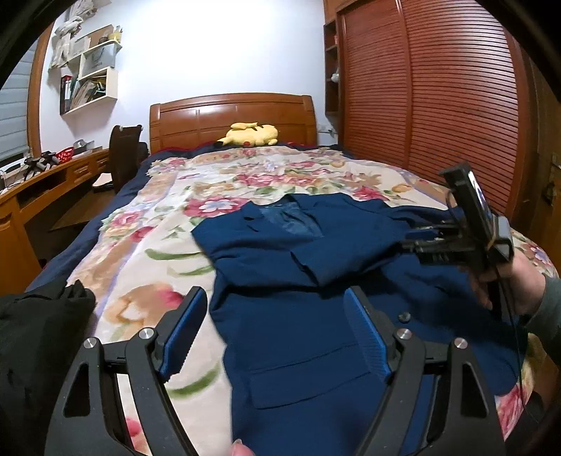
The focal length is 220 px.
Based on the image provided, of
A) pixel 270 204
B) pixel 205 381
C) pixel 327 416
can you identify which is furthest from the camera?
pixel 270 204

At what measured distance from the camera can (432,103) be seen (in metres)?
0.722

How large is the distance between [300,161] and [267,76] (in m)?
1.047

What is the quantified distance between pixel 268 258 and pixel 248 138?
1.372 metres

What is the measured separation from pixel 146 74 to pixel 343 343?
2.171 meters

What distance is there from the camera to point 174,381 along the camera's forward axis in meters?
0.182

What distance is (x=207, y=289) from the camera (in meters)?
0.319

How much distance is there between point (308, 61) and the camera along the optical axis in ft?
5.098

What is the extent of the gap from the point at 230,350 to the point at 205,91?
1.933 metres

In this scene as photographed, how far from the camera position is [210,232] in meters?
0.438

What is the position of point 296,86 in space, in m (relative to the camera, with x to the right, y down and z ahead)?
(0.208, -1.381, 1.660)

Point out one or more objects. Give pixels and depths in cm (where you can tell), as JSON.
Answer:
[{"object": "long wooden worktop", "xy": [52, 175]}, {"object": "bed", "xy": [231, 115], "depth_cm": 157.0}]

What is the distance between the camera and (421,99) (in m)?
0.779

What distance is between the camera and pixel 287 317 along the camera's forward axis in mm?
260

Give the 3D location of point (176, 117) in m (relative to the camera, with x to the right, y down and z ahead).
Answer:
(-0.803, -0.971, 1.456)

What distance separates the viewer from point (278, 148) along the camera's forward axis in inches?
58.54

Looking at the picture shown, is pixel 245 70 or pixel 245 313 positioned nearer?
pixel 245 313

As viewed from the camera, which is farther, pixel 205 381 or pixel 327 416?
pixel 205 381
